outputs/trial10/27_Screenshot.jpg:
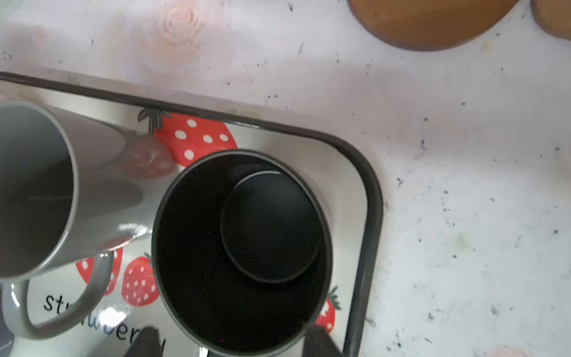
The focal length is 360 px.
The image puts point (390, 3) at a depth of 9.3 inches.
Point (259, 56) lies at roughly 10.1 inches from the camera.
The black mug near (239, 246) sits 9.6 inches from the camera.
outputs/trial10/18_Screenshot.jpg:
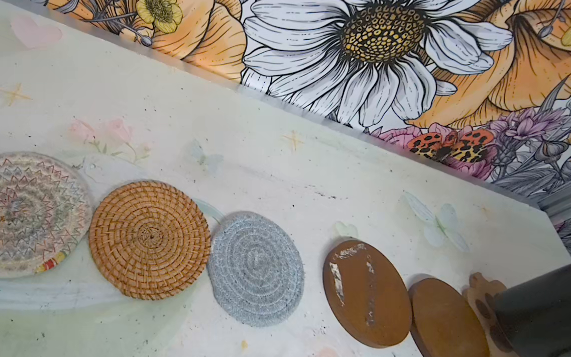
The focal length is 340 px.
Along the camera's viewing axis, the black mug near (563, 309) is 16.3 inches out.
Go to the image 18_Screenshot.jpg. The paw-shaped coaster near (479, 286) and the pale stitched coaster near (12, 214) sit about 21.9 inches from each other.
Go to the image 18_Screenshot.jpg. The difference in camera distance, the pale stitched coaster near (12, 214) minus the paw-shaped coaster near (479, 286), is -10.7 inches.
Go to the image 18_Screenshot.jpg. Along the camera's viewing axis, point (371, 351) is 14.0 inches out.
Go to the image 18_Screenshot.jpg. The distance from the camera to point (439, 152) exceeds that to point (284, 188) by 10.2 inches.
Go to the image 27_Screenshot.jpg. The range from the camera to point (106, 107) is 10.2 inches.
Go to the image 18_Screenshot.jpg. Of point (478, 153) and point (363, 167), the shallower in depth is point (363, 167).
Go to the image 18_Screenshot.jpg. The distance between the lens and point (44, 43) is 13.6 inches.
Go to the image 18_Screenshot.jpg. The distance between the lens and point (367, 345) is 14.0 inches.
